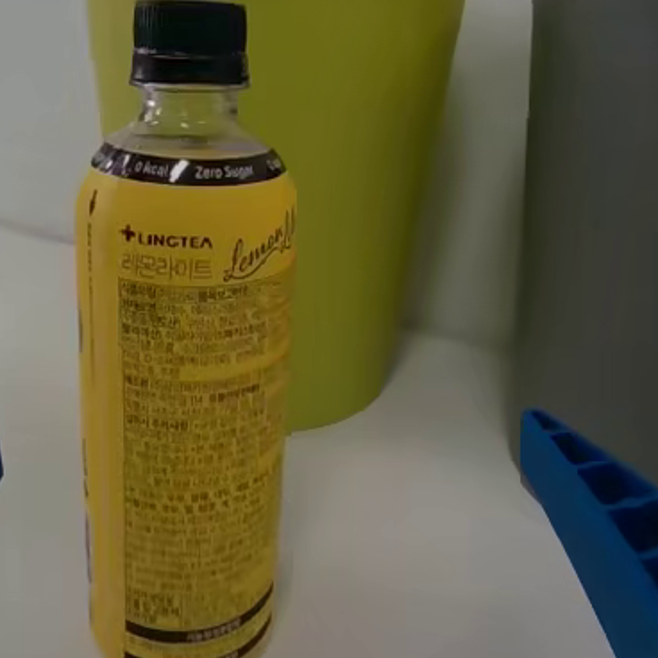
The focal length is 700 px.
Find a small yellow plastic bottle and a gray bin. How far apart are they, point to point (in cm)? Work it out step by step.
Small yellow plastic bottle: pixel (186, 378), depth ~ 18.1 cm
Gray bin: pixel (612, 199), depth ~ 24.8 cm
Offset across the image ~ 15.2 cm
Depth offset = 24.8 - 18.1 = 6.7 cm
Total distance = sqrt(offset across the image**2 + depth offset**2) = sqrt(15.2**2 + 6.7**2) = 16.6 cm
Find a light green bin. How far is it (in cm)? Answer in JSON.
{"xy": [315, 179], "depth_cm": 31.3}
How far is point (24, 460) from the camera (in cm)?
32.8
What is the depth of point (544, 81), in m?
0.278
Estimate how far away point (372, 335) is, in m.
0.370
